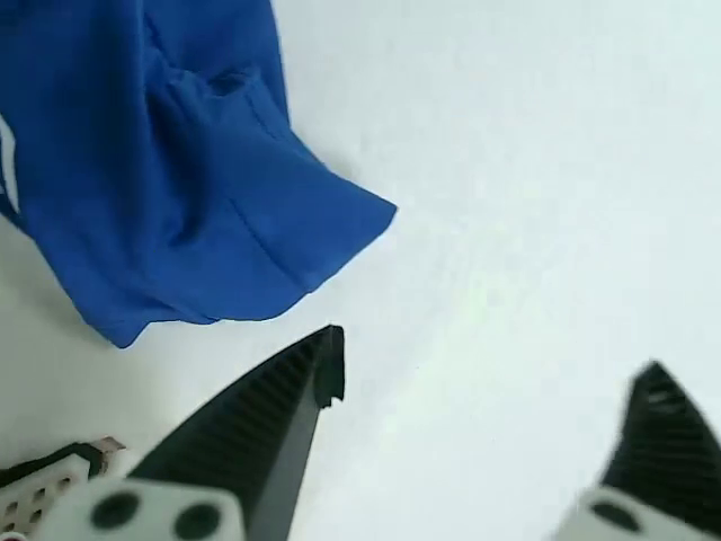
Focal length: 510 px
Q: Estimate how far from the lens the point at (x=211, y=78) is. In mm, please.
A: 247
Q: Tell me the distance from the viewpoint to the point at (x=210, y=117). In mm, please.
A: 234
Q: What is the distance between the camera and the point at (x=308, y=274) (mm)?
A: 253
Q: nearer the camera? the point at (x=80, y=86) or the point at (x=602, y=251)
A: point at (x=80, y=86)
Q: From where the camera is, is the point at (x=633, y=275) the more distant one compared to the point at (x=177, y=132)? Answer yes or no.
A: yes
